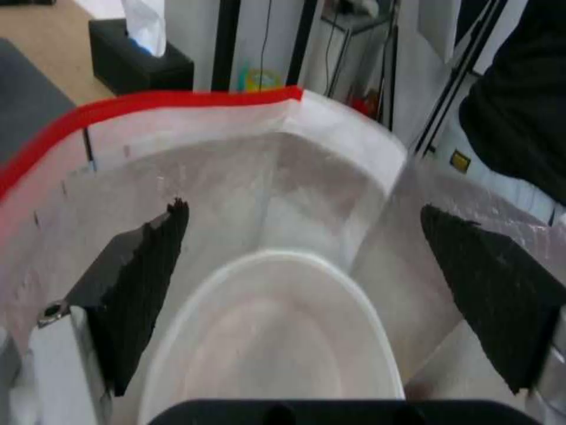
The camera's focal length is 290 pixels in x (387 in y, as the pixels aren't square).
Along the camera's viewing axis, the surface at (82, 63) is 27.1 inches out.
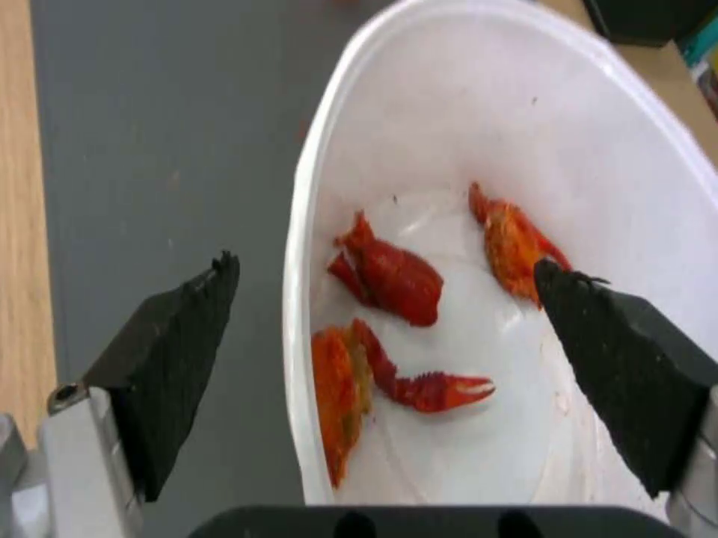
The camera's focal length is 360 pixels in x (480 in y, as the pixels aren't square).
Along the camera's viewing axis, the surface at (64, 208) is 6.4 inches out.
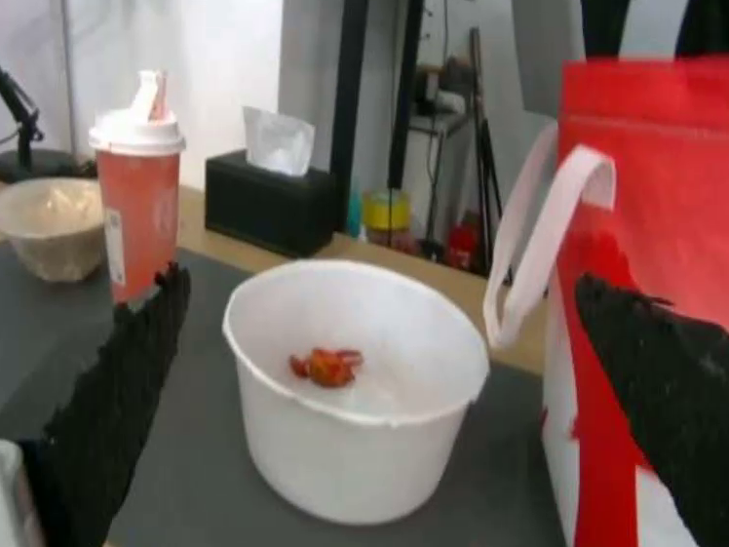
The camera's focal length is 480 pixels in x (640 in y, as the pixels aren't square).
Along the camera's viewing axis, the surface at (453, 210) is 115.9 inches out.
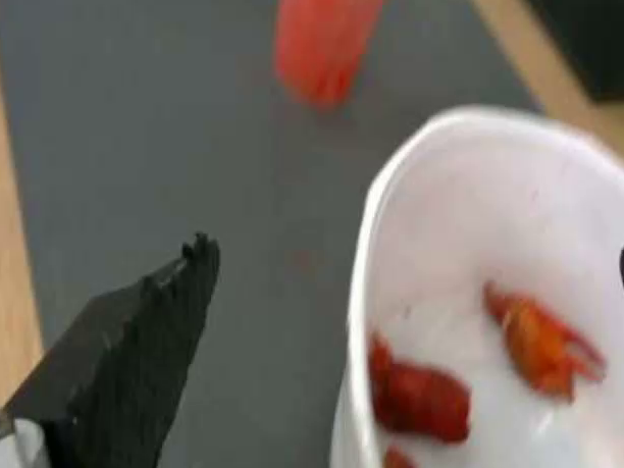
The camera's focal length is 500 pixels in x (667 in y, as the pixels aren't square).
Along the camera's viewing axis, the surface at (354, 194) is 12.4 inches out.
